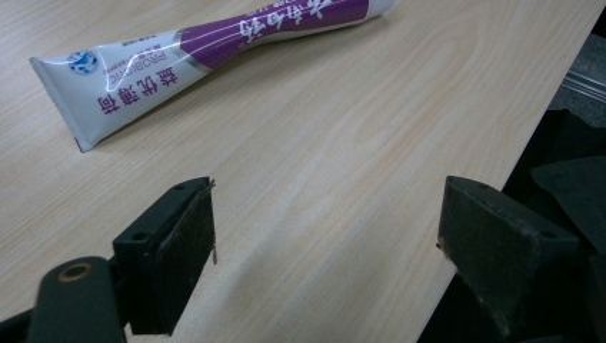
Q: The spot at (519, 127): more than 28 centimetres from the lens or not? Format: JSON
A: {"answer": false}
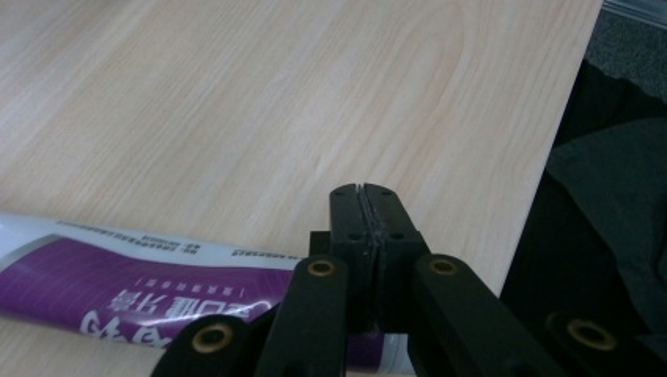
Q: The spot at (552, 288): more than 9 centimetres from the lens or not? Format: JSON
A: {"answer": true}
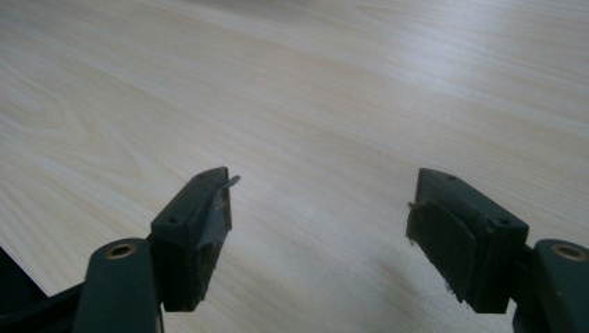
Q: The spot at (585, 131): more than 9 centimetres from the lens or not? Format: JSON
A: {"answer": true}
